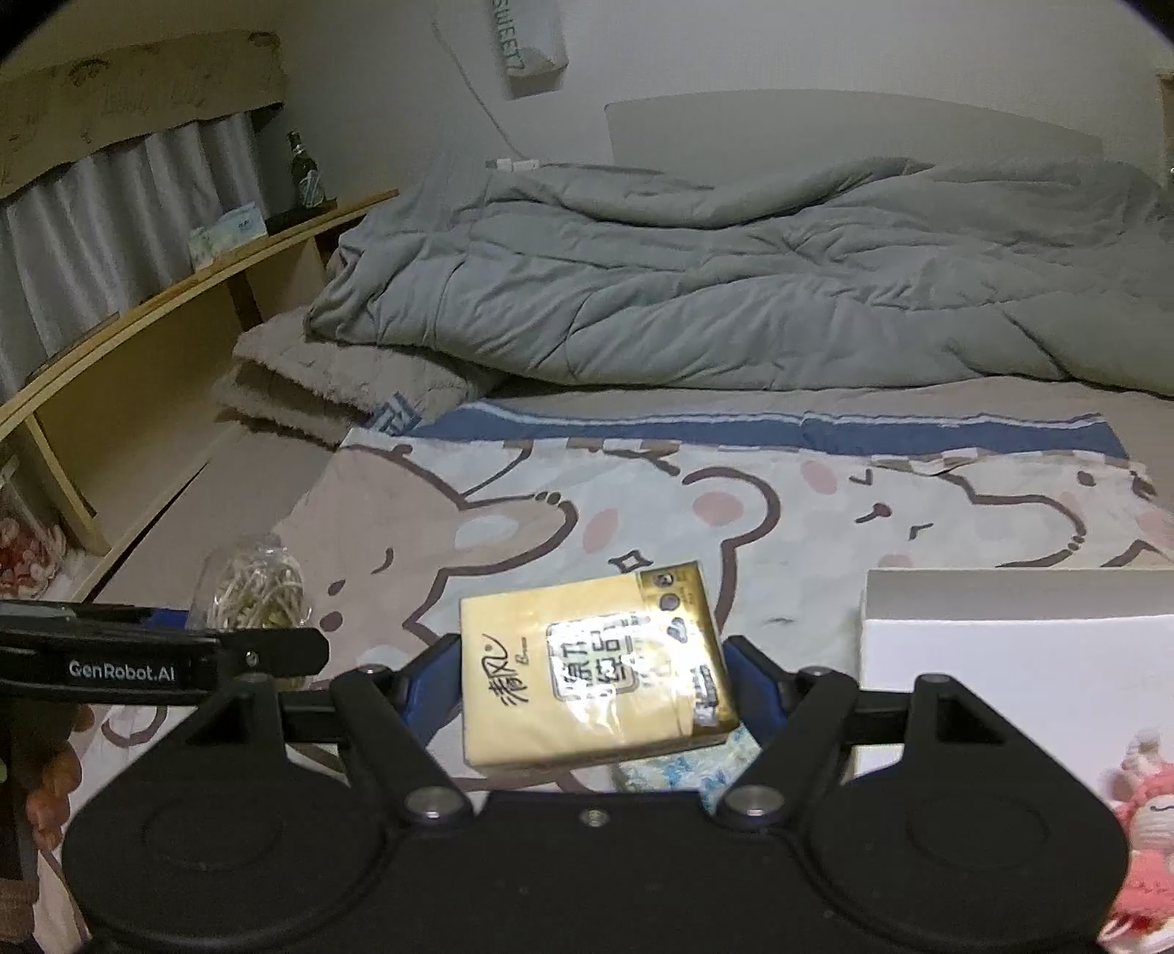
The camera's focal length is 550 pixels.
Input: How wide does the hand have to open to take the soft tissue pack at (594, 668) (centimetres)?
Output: 6.1 centimetres
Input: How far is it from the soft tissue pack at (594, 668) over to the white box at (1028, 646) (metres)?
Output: roughly 0.358 metres
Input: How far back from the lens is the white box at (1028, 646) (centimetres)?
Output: 29.3 centimetres.
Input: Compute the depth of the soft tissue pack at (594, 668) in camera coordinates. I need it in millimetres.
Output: It's about 121 millimetres away.
